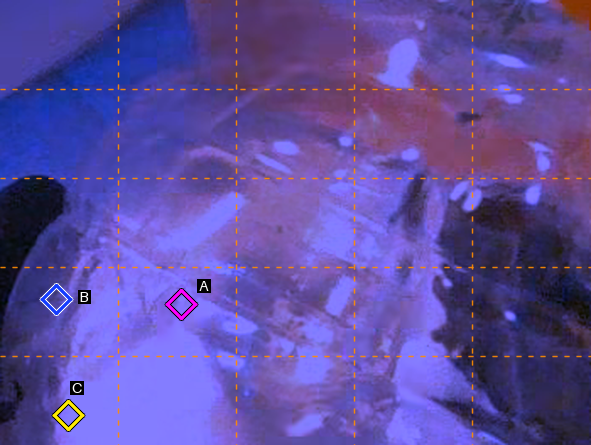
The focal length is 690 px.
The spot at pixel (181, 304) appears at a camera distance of 63 mm.
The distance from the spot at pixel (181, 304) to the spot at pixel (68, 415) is 15 mm.
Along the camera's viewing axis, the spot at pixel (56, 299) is 67 mm out.
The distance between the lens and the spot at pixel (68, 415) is 64 mm.
